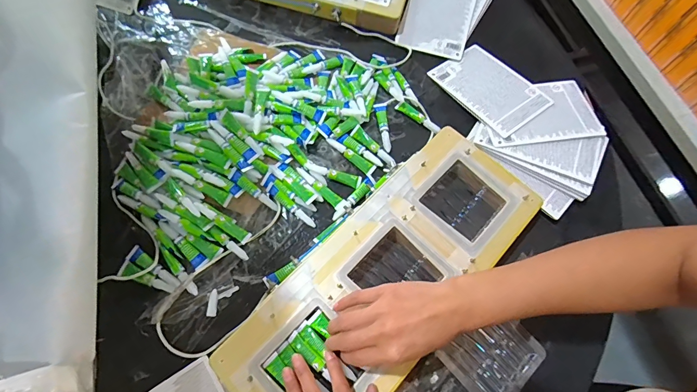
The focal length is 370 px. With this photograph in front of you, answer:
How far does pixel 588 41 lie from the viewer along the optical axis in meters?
0.726

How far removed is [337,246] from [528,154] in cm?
31.0

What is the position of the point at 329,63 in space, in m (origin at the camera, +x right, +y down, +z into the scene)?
(-0.030, -0.212, 0.590)

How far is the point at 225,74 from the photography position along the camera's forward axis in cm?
55.6

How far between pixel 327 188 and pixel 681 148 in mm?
567

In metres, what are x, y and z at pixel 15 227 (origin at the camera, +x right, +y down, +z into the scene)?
(-0.283, 0.027, 0.314)

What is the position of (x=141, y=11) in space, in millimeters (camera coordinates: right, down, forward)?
(-344, -306, 613)

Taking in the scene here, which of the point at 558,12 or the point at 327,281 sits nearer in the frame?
the point at 327,281

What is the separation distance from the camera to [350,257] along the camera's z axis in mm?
449

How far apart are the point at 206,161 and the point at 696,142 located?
0.735 meters

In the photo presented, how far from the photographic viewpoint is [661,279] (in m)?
0.319

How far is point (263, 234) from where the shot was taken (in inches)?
19.14

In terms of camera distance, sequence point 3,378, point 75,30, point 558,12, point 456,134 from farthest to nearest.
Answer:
point 558,12 > point 456,134 > point 75,30 > point 3,378

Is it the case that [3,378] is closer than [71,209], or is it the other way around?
[3,378]

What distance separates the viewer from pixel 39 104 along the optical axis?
34.7 cm

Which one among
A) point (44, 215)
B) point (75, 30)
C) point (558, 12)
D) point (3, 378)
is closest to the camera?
point (3, 378)

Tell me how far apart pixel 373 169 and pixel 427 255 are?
0.489 feet

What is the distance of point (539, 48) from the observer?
2.184 feet

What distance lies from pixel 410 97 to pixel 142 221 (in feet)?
1.384

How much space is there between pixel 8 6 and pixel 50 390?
13.82 inches

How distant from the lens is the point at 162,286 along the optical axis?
0.447 meters

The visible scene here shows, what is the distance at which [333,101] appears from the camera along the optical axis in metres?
0.541
